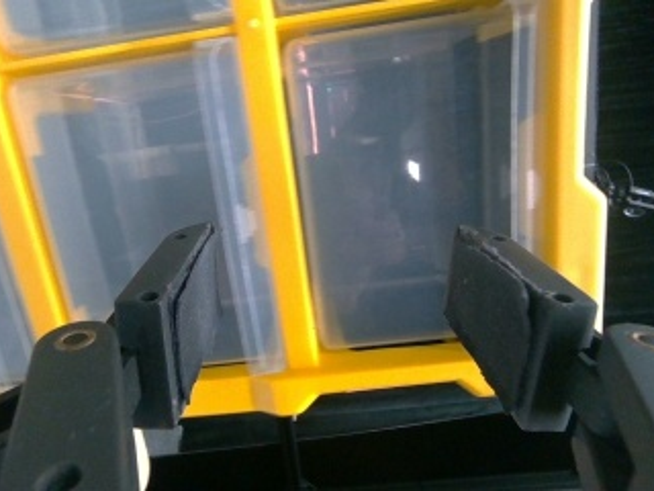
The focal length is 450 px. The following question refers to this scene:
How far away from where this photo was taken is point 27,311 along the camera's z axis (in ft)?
0.525

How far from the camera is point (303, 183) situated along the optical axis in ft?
0.519

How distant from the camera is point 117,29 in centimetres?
14.0

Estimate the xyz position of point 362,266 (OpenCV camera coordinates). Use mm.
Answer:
(13, 8, 168)

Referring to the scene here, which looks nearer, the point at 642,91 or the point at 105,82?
the point at 105,82

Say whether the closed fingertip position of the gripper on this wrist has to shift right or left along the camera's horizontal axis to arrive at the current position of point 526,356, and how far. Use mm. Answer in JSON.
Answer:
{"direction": "right", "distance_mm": 34}

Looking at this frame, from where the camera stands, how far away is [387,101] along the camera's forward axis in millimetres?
154

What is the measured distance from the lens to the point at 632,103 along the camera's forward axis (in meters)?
1.890

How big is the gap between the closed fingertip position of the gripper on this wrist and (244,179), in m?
0.056

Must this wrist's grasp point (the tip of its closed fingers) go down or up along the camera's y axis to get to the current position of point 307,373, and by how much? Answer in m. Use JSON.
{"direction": "down", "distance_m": 0.041}

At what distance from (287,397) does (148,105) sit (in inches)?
4.53

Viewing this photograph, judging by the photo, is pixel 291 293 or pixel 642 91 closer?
pixel 291 293

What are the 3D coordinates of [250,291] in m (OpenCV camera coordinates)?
(-0.028, 0.017, 0.159)

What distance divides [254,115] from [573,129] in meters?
0.100

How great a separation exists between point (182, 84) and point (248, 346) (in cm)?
9.5

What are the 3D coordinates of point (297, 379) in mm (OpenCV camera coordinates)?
(-11, 49, 163)

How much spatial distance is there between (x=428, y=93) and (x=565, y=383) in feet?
0.349

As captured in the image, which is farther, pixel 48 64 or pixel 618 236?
pixel 618 236

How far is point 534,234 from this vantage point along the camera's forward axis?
0.157 meters

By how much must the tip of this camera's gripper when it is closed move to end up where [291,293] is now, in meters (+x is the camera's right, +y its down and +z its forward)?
(-0.014, 0.011, 0.048)

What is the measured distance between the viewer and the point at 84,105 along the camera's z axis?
14.7cm

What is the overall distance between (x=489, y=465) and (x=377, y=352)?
1.293m

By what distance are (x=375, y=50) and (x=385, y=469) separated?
1.326 metres

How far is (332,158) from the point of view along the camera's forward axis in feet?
0.515

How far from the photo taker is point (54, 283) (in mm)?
160
